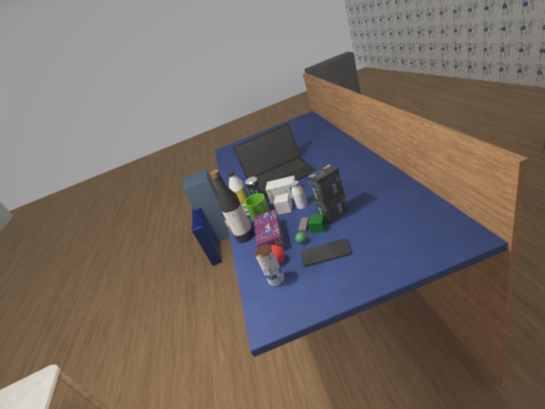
I need to know: is the can near (269, 265) nearer the camera than the box near (269, 230) is?
a. No b. Yes
b. Yes
need distance the can near (269, 265) to the box near (269, 230)
a. 0.10 m b. 0.02 m c. 0.21 m d. 0.05 m
c. 0.21 m
The block near (317, 223) or the mug near (257, 207): which one is farther away from the camera?
a. the block b. the mug
b. the mug
